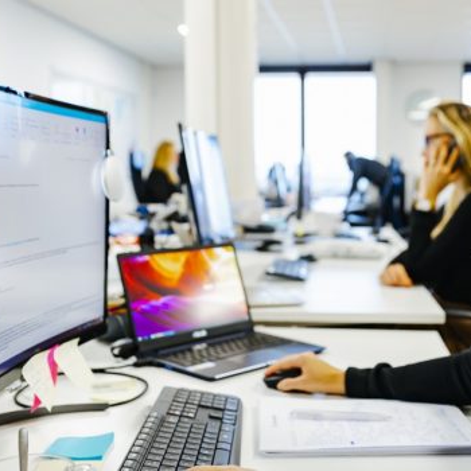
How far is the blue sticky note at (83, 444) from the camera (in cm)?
87.7
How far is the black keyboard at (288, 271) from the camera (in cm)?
221.1
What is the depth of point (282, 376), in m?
1.18
